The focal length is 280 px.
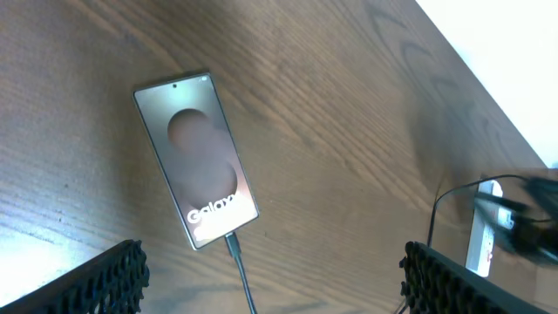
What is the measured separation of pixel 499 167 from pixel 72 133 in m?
0.856

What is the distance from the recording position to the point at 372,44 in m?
0.441

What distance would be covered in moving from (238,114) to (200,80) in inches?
2.14

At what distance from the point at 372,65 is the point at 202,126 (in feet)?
0.964

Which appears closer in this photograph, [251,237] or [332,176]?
[251,237]

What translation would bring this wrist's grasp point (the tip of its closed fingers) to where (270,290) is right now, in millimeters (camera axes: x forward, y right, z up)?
(236, -12, -123)

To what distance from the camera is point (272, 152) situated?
0.336 m

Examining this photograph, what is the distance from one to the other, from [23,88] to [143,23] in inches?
4.34

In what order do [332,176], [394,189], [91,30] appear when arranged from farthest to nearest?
[394,189] → [332,176] → [91,30]

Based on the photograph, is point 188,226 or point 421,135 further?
point 421,135

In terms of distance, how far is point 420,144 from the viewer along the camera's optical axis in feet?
1.668

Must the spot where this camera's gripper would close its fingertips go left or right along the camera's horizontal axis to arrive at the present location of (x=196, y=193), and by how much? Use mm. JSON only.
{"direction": "left", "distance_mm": 82}

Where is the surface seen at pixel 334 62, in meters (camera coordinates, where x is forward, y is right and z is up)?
(0.395, 0.073, 0.132)

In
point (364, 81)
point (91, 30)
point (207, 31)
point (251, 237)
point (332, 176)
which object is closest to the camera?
point (91, 30)

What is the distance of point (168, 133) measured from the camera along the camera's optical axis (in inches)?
10.43

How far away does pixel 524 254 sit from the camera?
1.105 feet

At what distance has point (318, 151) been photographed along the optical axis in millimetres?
375

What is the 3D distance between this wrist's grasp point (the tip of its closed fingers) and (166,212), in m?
0.207

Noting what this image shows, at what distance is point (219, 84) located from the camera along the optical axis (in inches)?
11.86

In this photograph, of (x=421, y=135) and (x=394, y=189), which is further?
(x=421, y=135)

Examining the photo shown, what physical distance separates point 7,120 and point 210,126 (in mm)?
153

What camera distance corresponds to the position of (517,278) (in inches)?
29.47

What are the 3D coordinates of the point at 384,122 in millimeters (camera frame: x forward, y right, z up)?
(452, 163, 55)

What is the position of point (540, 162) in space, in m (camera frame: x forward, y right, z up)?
(0.867, 0.799, -0.017)

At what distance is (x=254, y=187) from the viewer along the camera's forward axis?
32.2 centimetres

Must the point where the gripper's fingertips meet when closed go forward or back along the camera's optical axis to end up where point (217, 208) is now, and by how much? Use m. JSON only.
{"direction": "forward", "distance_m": 0.193}

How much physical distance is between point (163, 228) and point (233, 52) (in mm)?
197
